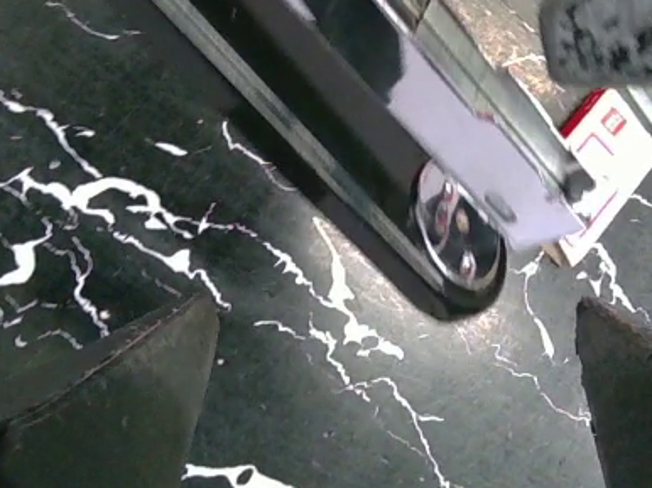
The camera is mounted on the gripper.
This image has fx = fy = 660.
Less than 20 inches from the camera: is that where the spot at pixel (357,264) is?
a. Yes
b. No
a
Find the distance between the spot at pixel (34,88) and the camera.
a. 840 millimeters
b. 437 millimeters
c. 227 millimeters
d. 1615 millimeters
c
